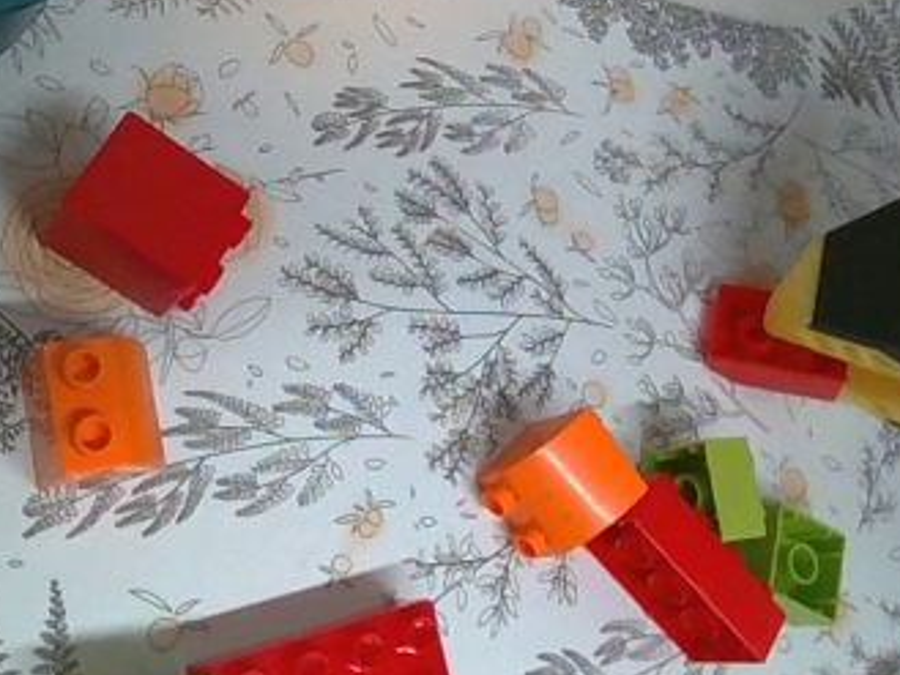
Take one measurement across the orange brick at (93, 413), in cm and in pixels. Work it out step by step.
Actual size ≈ 3.5 cm
Edge pixels: (85, 339), (102, 483)
Apparent size = √((102 - 85)² + (483 - 339)²) = 145 px
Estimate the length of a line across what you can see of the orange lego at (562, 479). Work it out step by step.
Actual size ≈ 4.0 cm
Edge pixels: (507, 521), (614, 441)
Apparent size = √((614 - 507)² + (521 - 441)²) = 134 px
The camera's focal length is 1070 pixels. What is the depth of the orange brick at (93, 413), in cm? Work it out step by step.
Distance = focal length · actual size / apparent size = 1070 · 3.5 / 145 = 25.8 cm
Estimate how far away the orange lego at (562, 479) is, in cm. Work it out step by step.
Distance = focal length · actual size / apparent size = 1070 · 4.0 / 134 = 31.9 cm
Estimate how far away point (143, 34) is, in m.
0.316
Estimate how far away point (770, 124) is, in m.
0.449
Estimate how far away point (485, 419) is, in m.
0.334
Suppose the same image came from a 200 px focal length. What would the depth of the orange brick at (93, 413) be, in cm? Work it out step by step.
Distance = focal length · actual size / apparent size = 200 · 3.5 / 145 = 4.8 cm
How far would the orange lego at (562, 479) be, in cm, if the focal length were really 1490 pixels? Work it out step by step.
Distance = focal length · actual size / apparent size = 1490 · 4.0 / 134 = 44.5 cm
